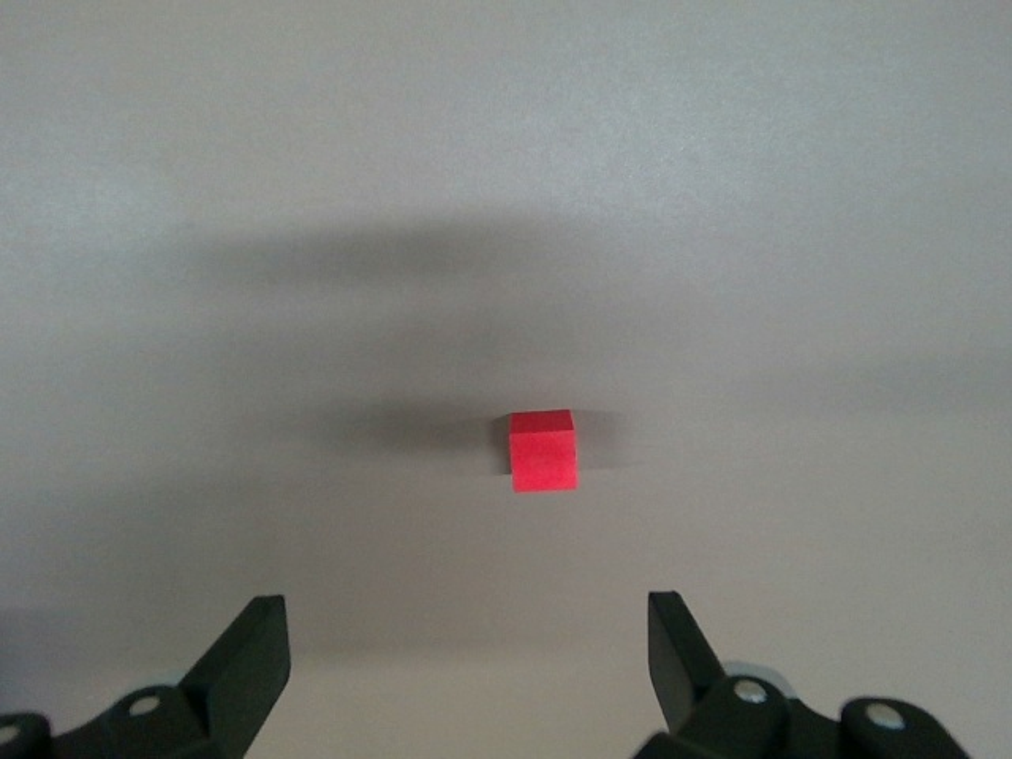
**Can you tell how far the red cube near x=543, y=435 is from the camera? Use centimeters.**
About 32.9 centimeters

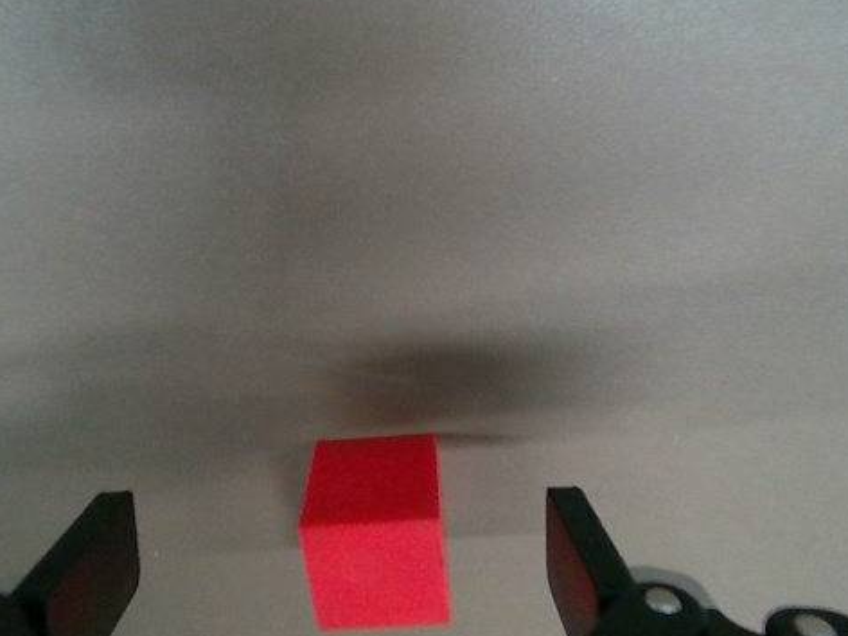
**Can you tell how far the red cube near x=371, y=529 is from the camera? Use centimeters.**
About 16.8 centimeters

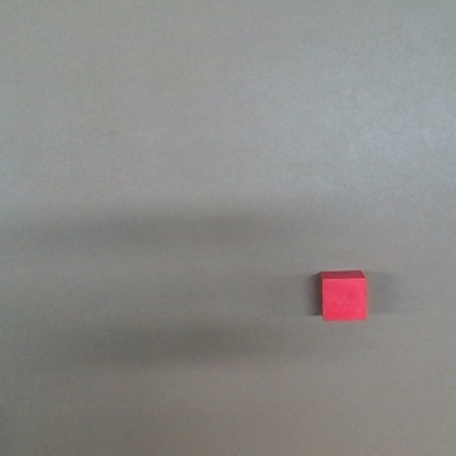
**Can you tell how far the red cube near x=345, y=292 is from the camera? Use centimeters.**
About 43.9 centimeters

